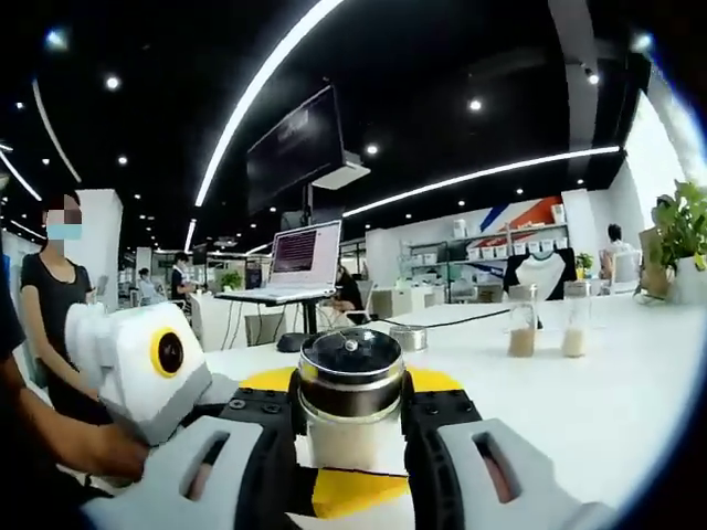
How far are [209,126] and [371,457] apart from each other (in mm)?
3518

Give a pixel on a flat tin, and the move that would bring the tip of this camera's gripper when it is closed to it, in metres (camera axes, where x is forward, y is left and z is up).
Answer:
(409, 337), offset (0.106, -0.050, -0.021)

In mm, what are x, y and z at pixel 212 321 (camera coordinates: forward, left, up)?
(1646, 1144, -471)

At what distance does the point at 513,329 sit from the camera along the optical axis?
31.1 centimetres

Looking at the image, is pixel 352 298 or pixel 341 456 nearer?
pixel 341 456

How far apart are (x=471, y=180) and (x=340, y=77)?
362.6 centimetres

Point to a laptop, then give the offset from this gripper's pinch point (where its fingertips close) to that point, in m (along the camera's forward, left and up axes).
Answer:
(305,260), offset (0.707, 0.177, 0.073)

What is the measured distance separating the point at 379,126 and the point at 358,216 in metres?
3.115

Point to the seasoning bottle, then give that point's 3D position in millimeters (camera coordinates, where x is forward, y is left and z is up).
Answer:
(521,339), at (293, -280, -122)

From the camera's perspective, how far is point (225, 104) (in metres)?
1.987

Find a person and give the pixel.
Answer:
(50, 298)

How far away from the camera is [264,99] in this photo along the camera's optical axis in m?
2.136

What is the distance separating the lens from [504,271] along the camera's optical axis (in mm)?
4208

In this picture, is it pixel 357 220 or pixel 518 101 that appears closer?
pixel 518 101

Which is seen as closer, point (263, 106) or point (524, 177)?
point (263, 106)

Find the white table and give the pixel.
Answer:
(619,375)

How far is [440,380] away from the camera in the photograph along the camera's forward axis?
0.278 feet

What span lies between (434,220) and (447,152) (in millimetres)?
2360

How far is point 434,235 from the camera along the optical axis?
18.035ft

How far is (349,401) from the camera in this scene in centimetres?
8.2

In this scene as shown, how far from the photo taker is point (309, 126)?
712 millimetres

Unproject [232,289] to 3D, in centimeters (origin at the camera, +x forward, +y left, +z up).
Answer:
(273.6, 153.4, -32.3)
